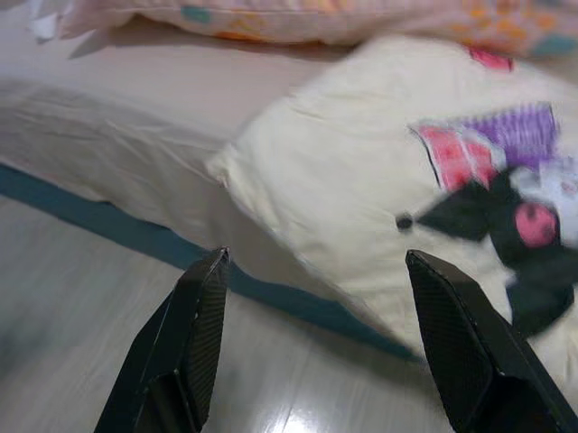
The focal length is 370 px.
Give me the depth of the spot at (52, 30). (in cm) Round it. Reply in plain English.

Looks like 54 cm.

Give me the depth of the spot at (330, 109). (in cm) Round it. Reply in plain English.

Looks like 35 cm.

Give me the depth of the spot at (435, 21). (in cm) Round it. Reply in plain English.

Looks like 41 cm.

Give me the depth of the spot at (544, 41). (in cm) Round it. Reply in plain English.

Looks like 43 cm.

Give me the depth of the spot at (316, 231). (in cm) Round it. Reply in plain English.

Looks like 31 cm.

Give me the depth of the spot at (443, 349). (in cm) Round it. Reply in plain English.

Looks like 9 cm.

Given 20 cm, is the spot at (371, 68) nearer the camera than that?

nope

